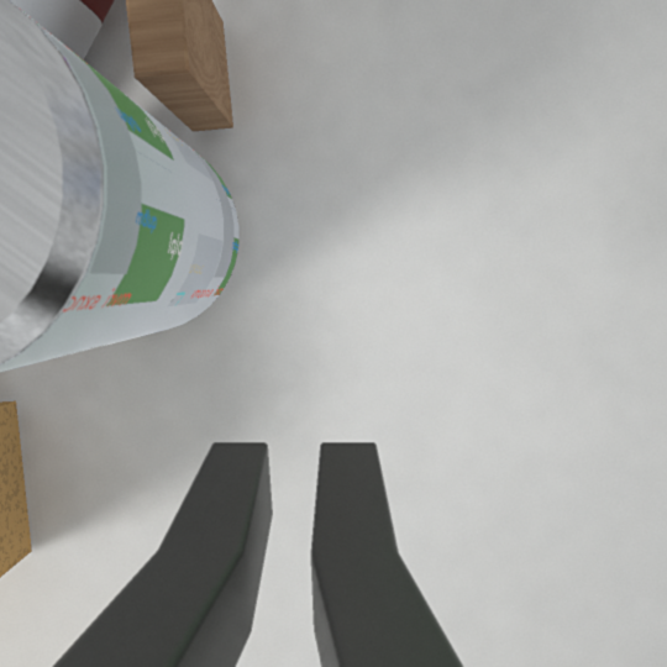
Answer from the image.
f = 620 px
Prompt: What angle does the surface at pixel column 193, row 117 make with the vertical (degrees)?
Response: 0

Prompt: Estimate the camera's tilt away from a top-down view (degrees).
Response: 5

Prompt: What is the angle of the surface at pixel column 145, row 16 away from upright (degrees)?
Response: 90

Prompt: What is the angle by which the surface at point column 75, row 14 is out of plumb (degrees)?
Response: 19

